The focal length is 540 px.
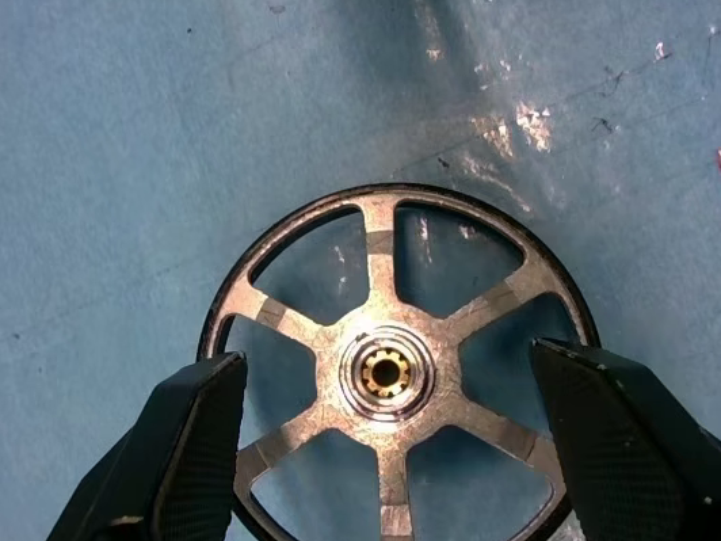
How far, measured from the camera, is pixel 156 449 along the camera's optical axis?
0.222 feet

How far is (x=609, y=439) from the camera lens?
0.253 feet

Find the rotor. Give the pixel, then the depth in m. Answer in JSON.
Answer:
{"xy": [399, 385], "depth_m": 0.105}

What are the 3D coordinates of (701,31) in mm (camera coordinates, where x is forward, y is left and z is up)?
(116, -72, 51)

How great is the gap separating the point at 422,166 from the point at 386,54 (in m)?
0.029

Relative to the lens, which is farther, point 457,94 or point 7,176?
point 7,176

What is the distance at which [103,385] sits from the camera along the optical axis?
159 mm

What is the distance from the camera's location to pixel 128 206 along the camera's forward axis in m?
0.157

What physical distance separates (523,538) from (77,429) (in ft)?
0.437

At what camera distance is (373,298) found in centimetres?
11.0

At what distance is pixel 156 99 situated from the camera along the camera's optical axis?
0.152 meters

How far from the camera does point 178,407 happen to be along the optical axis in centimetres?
7.5

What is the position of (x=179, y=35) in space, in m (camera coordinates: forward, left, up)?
(0.149, 0.051, 0.066)

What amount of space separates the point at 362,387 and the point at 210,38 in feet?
0.343

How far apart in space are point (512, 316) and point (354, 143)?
58mm

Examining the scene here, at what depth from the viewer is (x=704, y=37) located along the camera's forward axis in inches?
4.58

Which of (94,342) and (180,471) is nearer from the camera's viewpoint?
(180,471)
